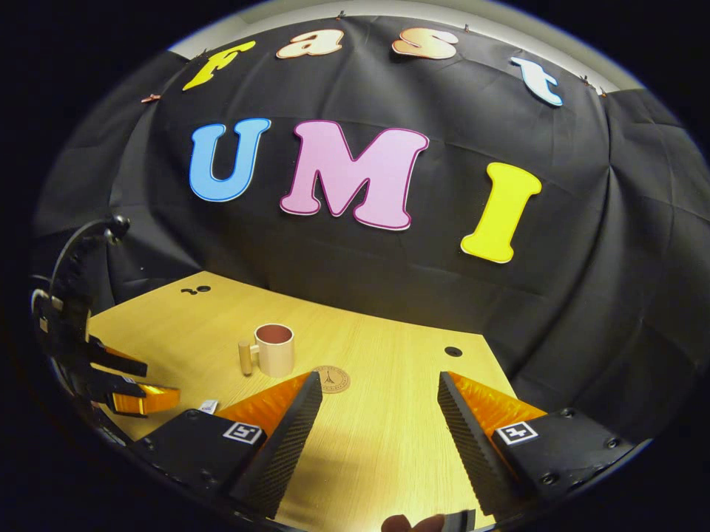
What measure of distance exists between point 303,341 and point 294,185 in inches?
18.30

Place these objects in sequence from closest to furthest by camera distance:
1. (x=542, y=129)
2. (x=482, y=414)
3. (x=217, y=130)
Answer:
1. (x=482, y=414)
2. (x=542, y=129)
3. (x=217, y=130)

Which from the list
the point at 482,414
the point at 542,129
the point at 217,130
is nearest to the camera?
the point at 482,414

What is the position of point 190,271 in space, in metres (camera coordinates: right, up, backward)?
(-0.694, -0.020, -0.822)

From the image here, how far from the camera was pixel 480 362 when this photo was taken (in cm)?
50.1

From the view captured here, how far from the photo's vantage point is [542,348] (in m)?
0.57

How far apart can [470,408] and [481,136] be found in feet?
2.16

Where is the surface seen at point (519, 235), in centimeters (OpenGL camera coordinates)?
(45.3, 10.1, -53.9)

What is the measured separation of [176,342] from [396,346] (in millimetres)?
551

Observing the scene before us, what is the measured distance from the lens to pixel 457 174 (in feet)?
1.72

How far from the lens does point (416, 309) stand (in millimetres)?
705

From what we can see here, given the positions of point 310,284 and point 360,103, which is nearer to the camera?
point 360,103

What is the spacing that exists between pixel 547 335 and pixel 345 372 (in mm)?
677

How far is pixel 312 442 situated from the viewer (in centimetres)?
25.6

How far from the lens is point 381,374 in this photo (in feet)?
1.47

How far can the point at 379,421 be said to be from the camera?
12.41 inches

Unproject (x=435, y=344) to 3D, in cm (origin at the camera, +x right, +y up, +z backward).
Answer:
(22.0, -24.5, -59.0)

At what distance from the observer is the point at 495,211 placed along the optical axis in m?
0.53

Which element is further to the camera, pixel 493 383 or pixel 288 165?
pixel 288 165

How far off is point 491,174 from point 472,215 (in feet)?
0.46

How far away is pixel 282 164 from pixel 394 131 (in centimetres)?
31.7

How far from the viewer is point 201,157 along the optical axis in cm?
59.9

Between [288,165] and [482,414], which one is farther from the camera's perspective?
[288,165]
